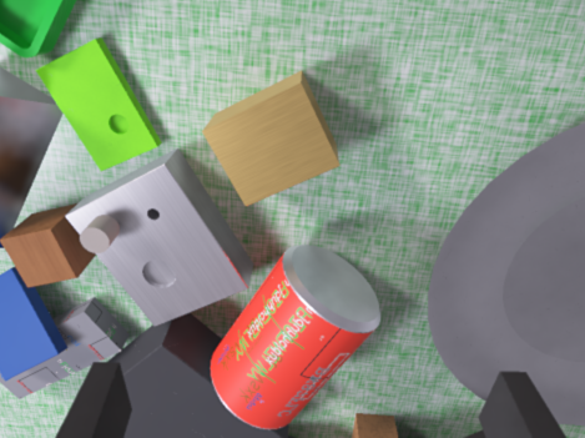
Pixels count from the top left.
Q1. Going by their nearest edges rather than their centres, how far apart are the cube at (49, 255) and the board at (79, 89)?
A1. 0.036 m

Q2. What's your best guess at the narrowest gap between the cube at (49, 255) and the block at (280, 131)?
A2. 0.120 m

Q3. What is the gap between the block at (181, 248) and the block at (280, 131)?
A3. 0.032 m

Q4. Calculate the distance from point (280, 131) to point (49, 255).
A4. 0.173 m

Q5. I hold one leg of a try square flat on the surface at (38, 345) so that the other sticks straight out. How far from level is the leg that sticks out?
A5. 70°

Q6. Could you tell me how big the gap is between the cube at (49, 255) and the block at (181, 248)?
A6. 0.007 m

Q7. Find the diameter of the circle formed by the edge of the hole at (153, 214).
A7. 0.008 m

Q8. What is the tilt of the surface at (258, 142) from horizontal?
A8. 0°

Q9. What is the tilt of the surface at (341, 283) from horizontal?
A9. 90°

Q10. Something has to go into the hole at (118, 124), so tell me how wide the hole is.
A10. 0.013 m

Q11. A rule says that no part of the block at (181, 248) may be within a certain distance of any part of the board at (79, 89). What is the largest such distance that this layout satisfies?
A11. 0.008 m

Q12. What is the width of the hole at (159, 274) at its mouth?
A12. 0.023 m

